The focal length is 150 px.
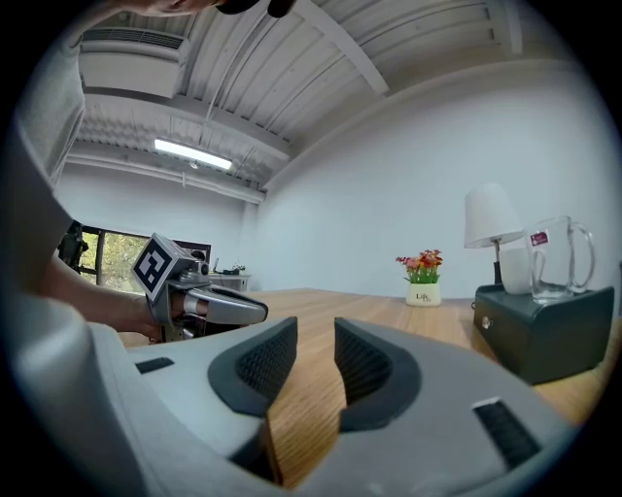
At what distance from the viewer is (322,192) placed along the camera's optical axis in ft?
5.263

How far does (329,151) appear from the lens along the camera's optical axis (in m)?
1.591

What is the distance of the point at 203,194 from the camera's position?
7.911 ft

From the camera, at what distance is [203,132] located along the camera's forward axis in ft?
5.082

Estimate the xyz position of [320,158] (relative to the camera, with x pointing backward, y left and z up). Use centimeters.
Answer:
(-169.5, -11.0, 113.4)

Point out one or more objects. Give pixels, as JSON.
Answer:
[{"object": "glass mug", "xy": [554, 257]}]

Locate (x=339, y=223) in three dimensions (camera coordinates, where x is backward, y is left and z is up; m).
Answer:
(-1.393, -0.272, 0.233)

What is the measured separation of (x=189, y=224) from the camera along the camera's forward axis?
2.248 meters

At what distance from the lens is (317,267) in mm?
1528

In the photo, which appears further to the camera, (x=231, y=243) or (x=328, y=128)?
(x=231, y=243)

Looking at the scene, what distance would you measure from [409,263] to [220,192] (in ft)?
10.030

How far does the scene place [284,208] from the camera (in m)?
2.119

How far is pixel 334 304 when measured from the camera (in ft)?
1.700

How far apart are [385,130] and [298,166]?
1286 millimetres

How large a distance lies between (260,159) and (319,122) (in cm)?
124.2

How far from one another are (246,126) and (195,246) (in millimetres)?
2185

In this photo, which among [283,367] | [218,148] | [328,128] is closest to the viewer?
[283,367]

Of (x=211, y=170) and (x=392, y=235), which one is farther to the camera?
(x=211, y=170)
